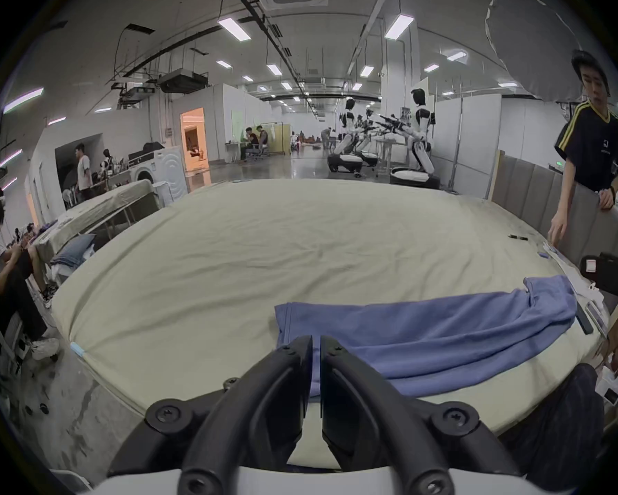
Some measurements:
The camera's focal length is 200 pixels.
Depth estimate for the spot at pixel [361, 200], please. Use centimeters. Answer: 73.8 centimetres
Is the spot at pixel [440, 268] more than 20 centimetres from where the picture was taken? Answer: Yep
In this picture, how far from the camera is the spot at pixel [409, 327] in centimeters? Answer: 22.0 centimetres
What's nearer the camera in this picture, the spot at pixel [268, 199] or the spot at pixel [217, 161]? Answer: The spot at pixel [268, 199]
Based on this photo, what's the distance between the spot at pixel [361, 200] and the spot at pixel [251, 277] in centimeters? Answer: 55.4 centimetres
